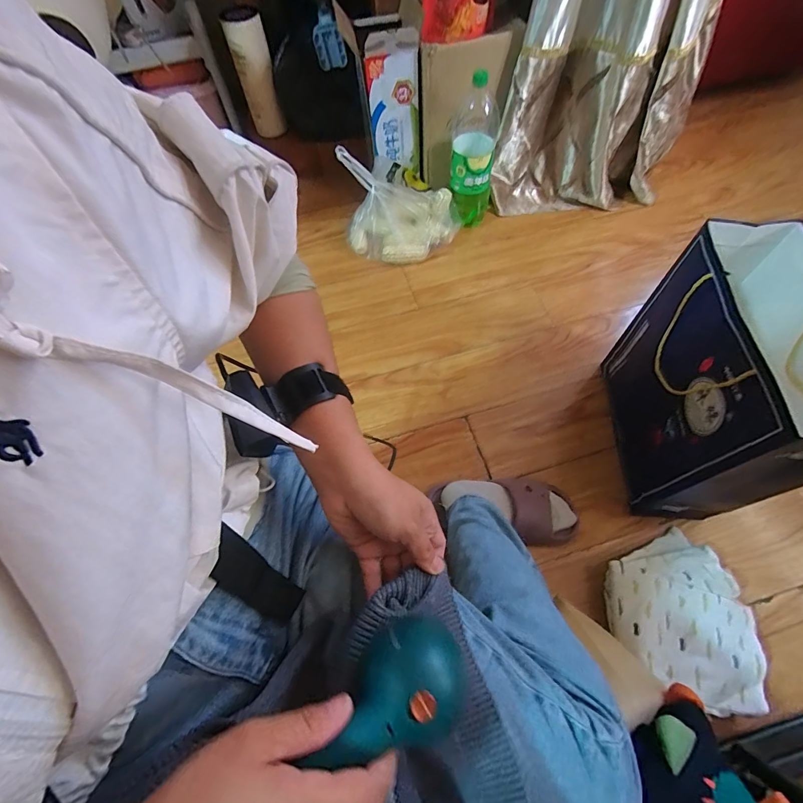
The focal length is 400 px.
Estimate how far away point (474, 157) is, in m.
0.908
